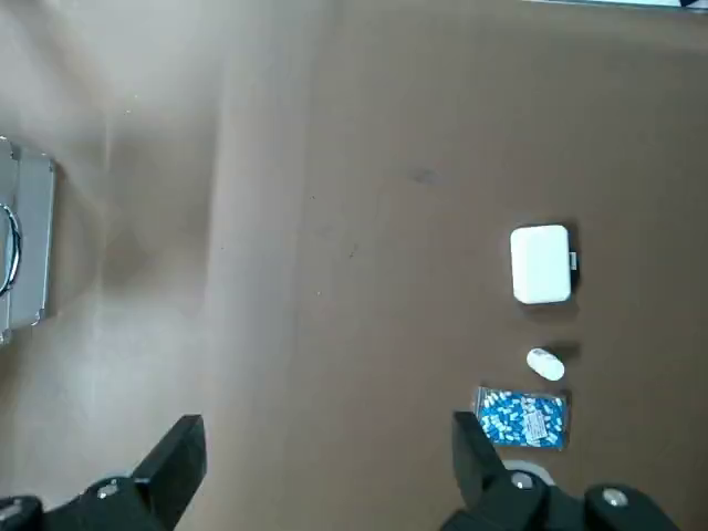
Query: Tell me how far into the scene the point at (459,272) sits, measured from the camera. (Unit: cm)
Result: 63.6 centimetres
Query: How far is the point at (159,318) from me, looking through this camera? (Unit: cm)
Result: 64.4 centimetres
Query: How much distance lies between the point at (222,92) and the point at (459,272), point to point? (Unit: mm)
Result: 437 millimetres
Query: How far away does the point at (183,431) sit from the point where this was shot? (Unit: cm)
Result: 12.5 centimetres
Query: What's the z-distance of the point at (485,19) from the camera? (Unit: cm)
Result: 61.3 centimetres
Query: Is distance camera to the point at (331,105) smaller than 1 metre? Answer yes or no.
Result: Yes
